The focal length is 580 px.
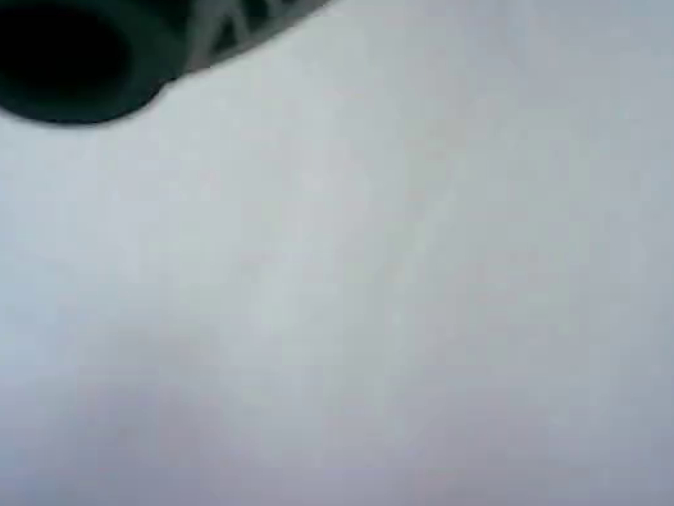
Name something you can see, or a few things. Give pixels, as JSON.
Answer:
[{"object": "black sleeve", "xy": [55, 57]}]

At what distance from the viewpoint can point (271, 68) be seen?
6.78 inches

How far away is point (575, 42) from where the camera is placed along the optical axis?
0.546 ft

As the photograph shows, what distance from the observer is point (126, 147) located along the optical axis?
183 mm

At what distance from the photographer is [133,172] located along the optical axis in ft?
0.609

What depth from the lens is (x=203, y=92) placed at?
0.577ft
